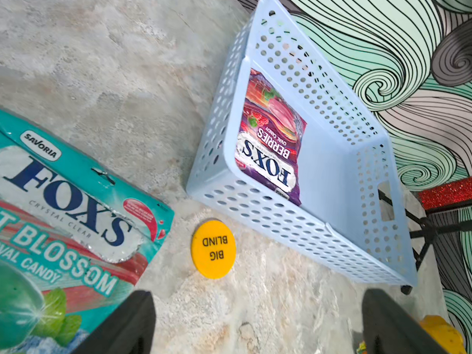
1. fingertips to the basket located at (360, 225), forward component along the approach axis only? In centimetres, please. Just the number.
27.5
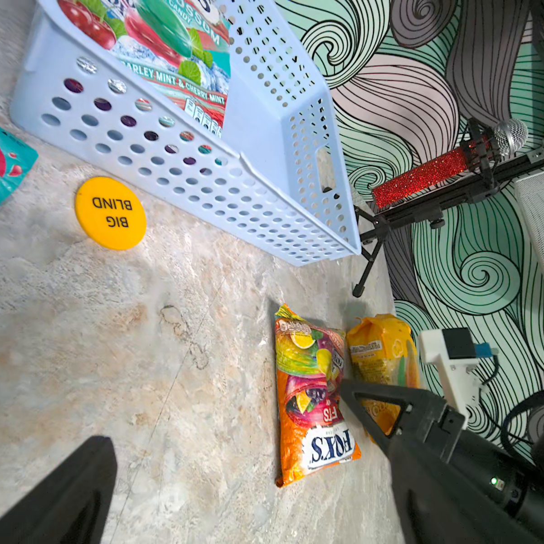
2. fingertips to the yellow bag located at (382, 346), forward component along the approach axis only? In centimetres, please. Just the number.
29.1
